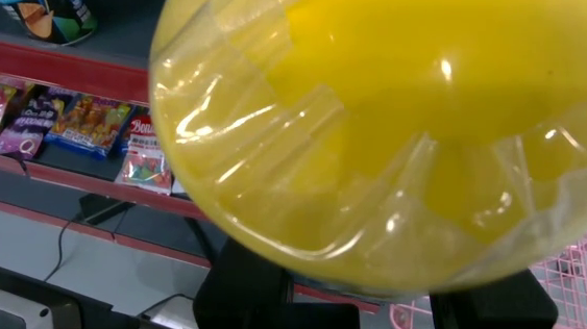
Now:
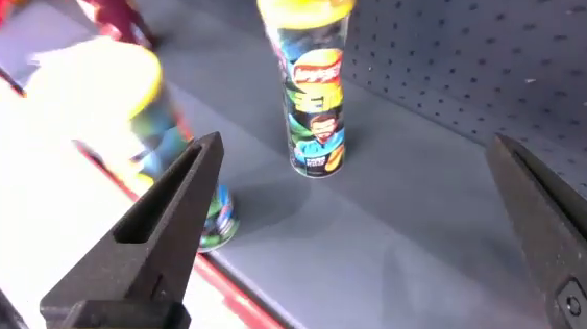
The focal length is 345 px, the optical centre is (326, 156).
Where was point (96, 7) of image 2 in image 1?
out of view
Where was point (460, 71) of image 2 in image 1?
out of view
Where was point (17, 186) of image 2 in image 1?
out of view
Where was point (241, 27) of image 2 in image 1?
out of view
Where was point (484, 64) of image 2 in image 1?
out of view
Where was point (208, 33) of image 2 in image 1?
out of view
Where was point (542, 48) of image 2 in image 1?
out of view
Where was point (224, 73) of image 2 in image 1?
out of view
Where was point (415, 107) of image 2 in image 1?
out of view
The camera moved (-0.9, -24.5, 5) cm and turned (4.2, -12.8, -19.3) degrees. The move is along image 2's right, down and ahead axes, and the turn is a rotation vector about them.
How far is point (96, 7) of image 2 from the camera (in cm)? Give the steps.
Match in image 1: out of view, so can't triangulate
Estimated depth ≈ 44.7 cm
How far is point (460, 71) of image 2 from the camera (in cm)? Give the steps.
Match in image 1: out of view, so can't triangulate
Estimated depth ≈ 37.5 cm
